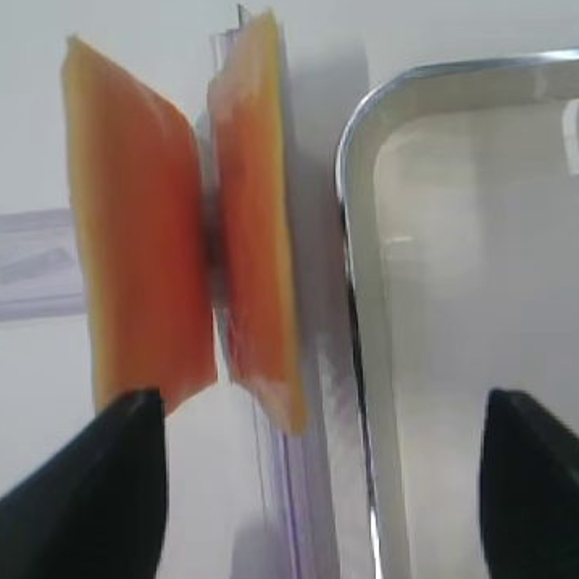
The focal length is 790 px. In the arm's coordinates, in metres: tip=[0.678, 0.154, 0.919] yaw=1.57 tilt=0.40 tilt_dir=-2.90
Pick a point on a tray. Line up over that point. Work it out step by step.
Tray: pixel (363, 373)
Where the gripper would land: (357, 334)
Offset right in the picture ~ 0.002 m
Offset up in the picture ~ -0.012 m
Picture right, in the arm's axes = (cos(yaw), sin(yaw)) = (cos(1.57), sin(1.57)) = (0.001, 1.000)
Picture up, in the arm's axes = (-sin(yaw), cos(yaw)) = (-1.000, 0.001)
Move = offset right * picture right + offset up * picture up = 0.002 * (0.001, 1.000) + (-0.012) * (-1.000, 0.001) = (0.012, 0.002) m
New position = tip + move = (0.678, 0.154) + (0.012, 0.002) = (0.690, 0.156) m
Distance to move = sqrt(0.012**2 + 0.002**2) = 0.012 m
Lined up already (within 0.02 m)? 0.012 < 0.02, so yes
